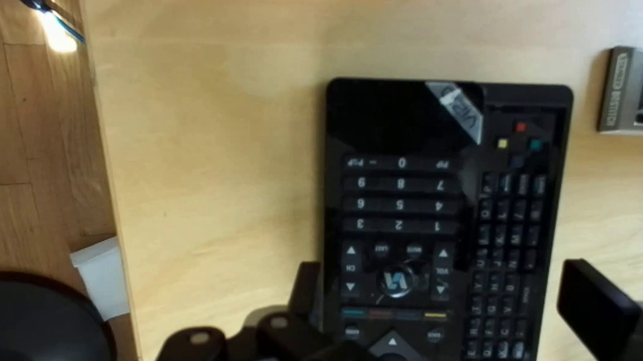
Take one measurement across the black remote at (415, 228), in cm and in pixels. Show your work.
True size ≈ 8.5 cm
Edge pixels: (325, 226), (552, 232)
Size in the image = √((552 − 325)² + (232 − 226)²) = 227 px
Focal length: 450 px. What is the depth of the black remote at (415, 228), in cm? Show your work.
Distance = focal length × true size / size in the image = 450 × 8.5 / 227 = 16.9 cm
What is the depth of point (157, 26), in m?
0.135
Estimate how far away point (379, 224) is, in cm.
16.0
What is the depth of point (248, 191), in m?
0.159
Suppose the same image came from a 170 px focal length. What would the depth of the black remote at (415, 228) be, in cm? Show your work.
Distance = focal length × true size / size in the image = 170 × 8.5 / 227 = 6.4 cm
